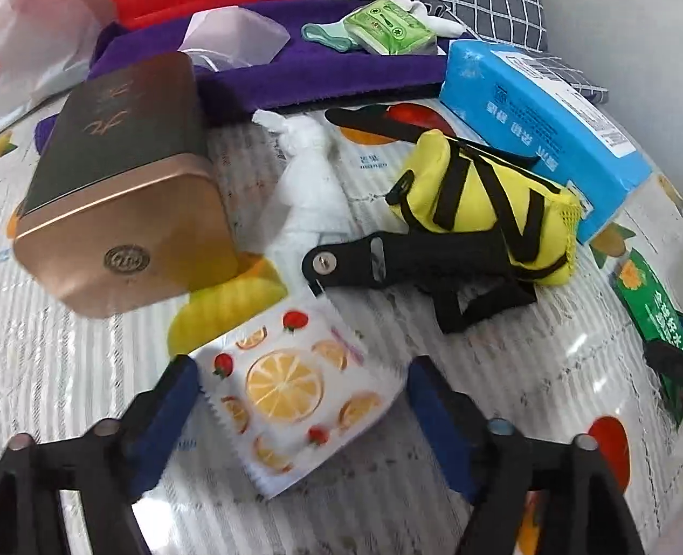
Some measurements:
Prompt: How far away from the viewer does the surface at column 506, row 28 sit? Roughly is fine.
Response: 33 centimetres

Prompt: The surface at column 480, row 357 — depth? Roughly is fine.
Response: 13 centimetres

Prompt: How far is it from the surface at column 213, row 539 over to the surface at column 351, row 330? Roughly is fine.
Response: 10 centimetres

